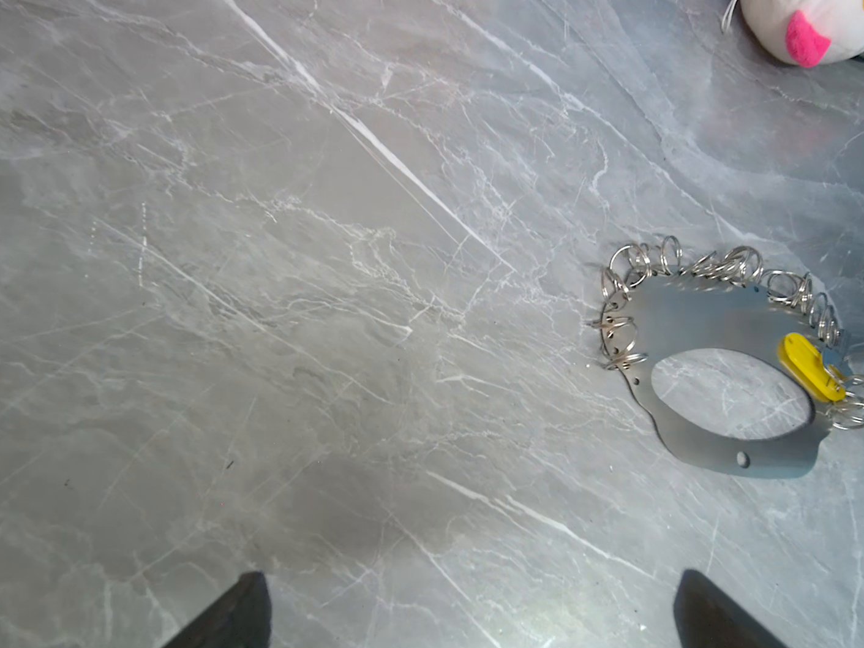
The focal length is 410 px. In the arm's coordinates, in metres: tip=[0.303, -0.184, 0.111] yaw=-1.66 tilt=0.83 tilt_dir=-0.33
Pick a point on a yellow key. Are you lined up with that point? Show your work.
Yellow key: pixel (817, 376)
Where the gripper would land if lowered vertically: (414, 558)
Error right in the image ≈ 0.249 m
Error up in the image ≈ 0.092 m
Image right, in the arm's axes = (cos(yaw), sin(yaw)) = (cos(-1.66), sin(-1.66)) = (-0.089, -0.996)
Image up, in the arm's axes = (-sin(yaw), cos(yaw)) = (0.996, -0.089)
Move = error right × image right + error up × image up = 0.249 × (-0.089, -0.996) + 0.092 × (0.996, -0.089) = (0.069, -0.256) m
New position = tip + move = (0.303, -0.184) + (0.069, -0.256) = (0.372, -0.440) m
Distance to move = √(0.069² + (-0.256)²) = 0.265 m
Lined up (within 0.02 m)? 0.265 ≥ 0.02, so no
